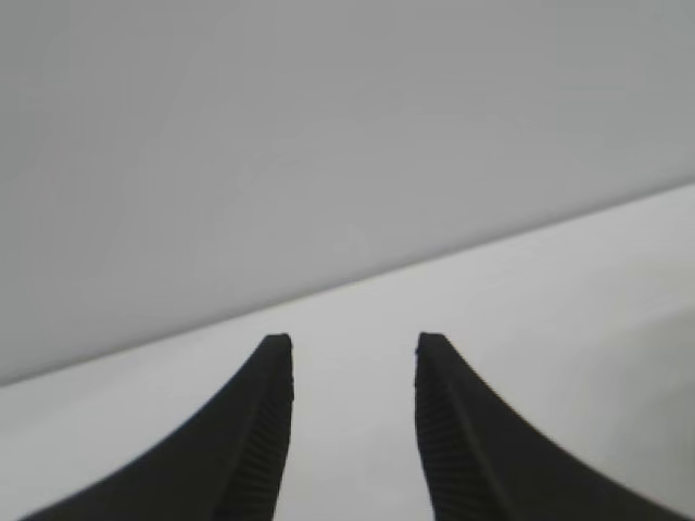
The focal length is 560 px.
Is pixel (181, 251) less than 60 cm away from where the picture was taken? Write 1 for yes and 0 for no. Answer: 1
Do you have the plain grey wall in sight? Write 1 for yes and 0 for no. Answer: 1
